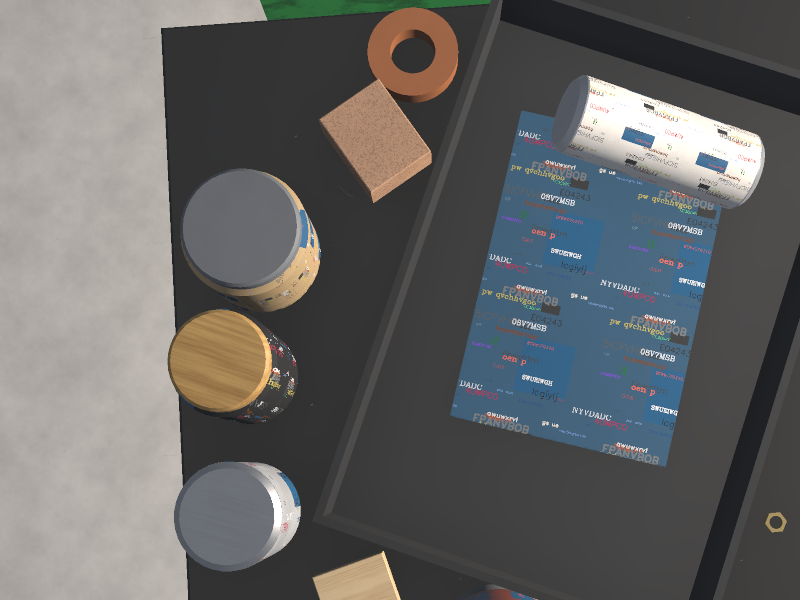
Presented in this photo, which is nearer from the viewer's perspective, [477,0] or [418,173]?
[418,173]

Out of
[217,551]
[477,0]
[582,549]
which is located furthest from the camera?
[477,0]

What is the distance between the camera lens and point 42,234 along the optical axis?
1.902 meters

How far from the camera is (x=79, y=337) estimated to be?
188.3 cm

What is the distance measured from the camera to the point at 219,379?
2.669 ft

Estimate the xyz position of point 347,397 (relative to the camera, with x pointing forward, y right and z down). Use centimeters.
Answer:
(95.9, -3.7, 6.8)

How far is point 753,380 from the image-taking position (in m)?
0.949

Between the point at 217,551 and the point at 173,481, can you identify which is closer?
the point at 217,551

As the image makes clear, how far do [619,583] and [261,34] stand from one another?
0.462 m

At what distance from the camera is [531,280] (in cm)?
94.8

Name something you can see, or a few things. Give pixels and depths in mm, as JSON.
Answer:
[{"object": "can", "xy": [236, 514], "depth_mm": 830}]

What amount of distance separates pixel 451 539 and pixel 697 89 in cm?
36.1

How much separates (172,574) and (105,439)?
20.4cm

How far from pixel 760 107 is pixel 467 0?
918 millimetres

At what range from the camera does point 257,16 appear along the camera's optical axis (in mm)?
1931

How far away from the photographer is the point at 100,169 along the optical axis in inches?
75.23

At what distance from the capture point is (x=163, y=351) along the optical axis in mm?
1877

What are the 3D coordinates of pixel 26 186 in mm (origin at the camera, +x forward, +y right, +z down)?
(1911, -520, -158)
